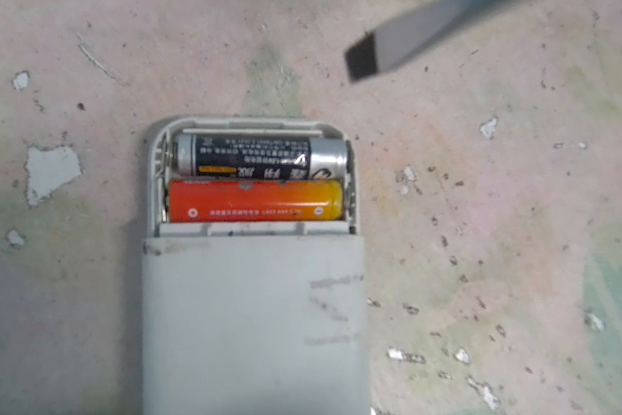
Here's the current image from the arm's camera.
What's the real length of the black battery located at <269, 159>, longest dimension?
Approximately 0.042m
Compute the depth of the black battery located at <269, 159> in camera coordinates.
Approximately 0.091m
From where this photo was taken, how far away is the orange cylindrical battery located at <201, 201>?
Approximately 0.087m
